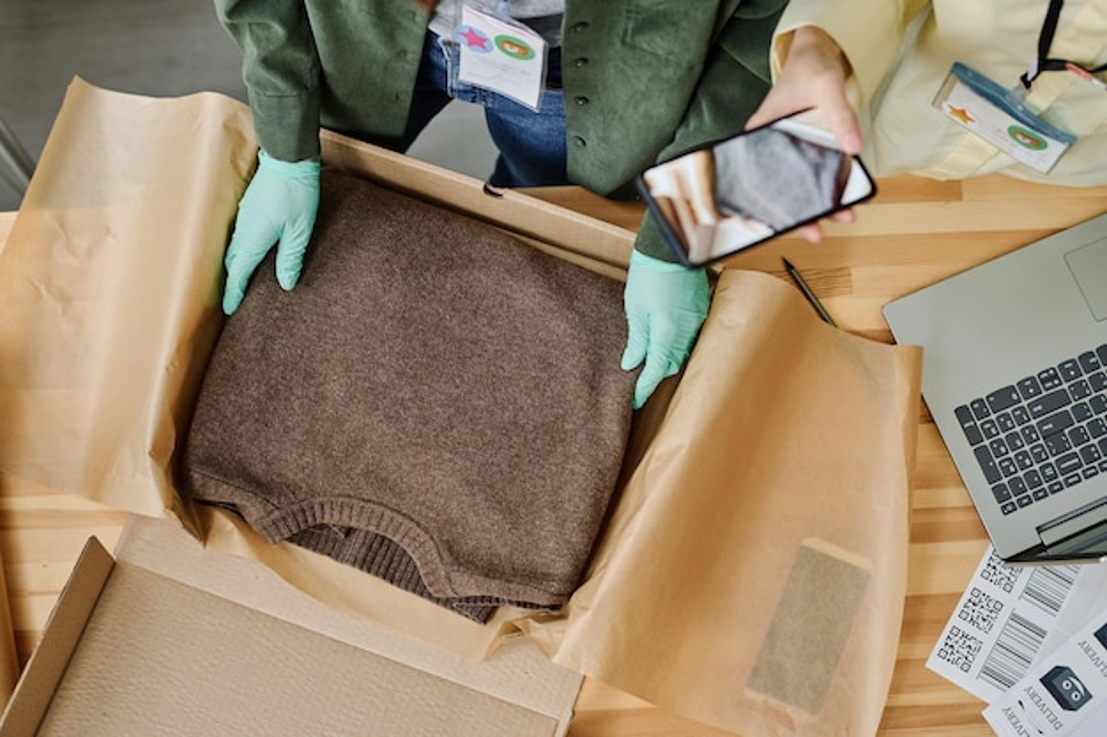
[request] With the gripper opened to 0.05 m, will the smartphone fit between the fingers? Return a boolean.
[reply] false
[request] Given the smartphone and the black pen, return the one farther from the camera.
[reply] black pen
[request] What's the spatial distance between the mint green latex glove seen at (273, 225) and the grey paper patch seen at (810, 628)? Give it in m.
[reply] 0.61
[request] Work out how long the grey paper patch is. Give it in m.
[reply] 0.14
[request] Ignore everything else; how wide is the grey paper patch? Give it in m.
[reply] 0.07
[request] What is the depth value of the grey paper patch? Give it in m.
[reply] 1.37
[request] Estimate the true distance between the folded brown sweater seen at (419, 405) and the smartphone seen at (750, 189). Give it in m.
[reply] 0.39
